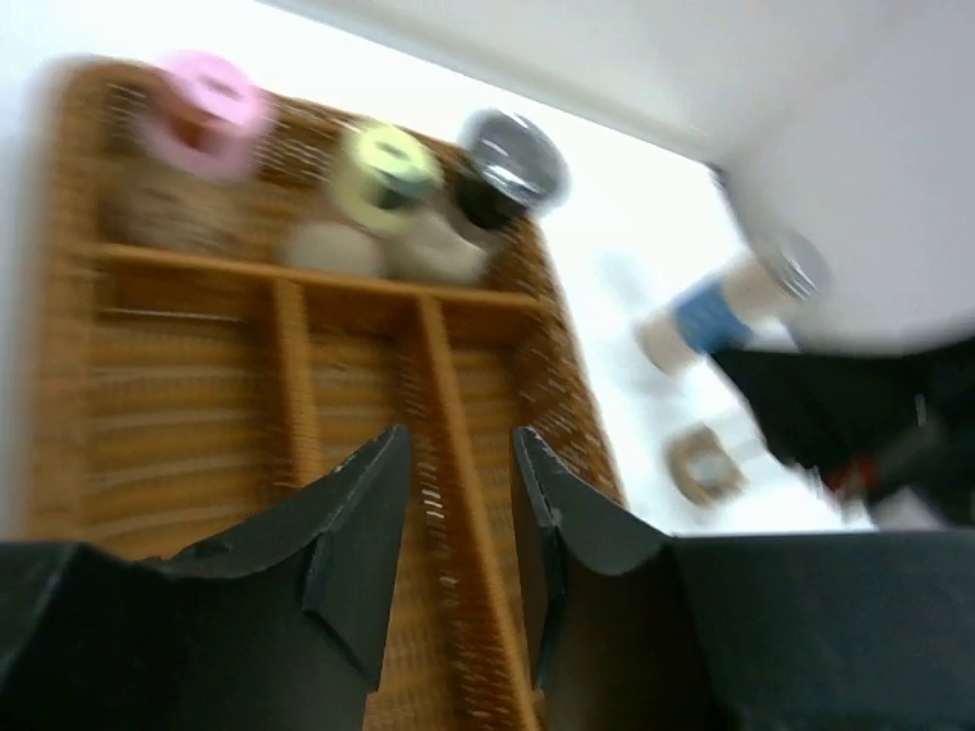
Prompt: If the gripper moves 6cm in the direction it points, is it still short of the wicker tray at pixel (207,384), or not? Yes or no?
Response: Yes

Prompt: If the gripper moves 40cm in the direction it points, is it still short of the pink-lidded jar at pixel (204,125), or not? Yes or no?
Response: No

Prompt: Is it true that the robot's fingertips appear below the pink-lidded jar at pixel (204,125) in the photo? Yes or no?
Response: Yes

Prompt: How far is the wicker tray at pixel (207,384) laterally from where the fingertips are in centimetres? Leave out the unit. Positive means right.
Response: -13.7

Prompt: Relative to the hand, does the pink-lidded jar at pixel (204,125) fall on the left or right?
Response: left

